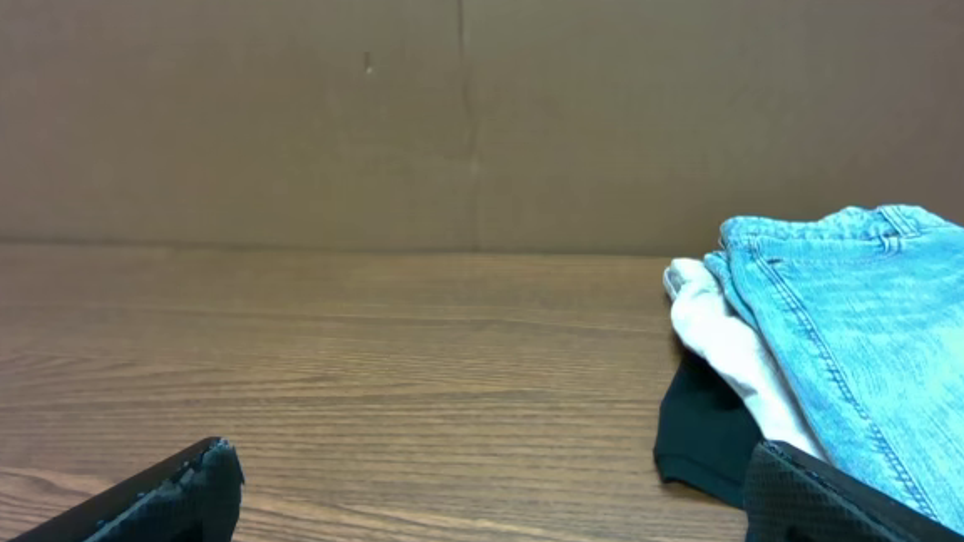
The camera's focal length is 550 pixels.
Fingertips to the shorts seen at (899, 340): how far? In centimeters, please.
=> Approximately 33.2 centimeters.
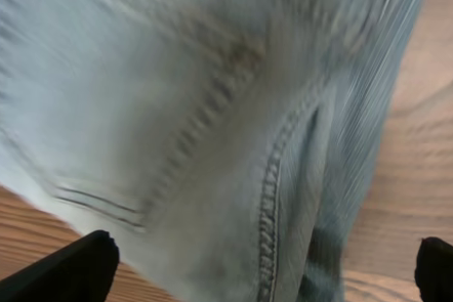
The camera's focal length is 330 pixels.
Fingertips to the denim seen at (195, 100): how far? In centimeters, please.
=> Approximately 12.5 centimeters.
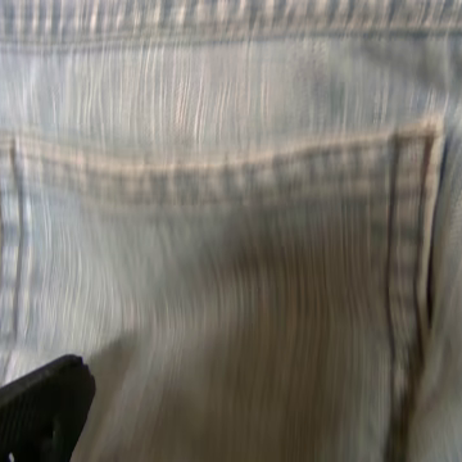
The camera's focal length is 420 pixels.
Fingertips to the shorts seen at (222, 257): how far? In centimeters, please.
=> Approximately 3.2 centimeters.
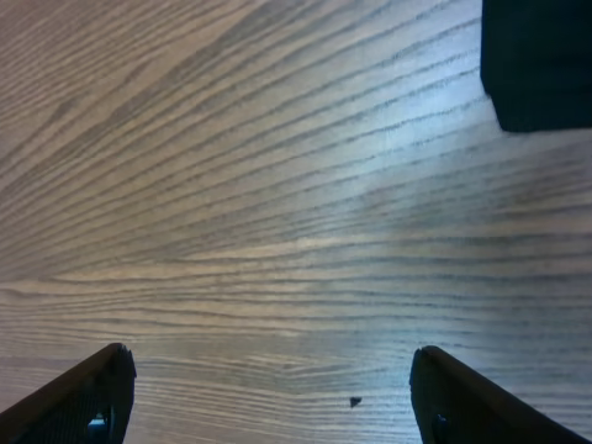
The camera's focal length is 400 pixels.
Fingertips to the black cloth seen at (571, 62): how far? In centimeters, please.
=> Approximately 15.3 centimeters.
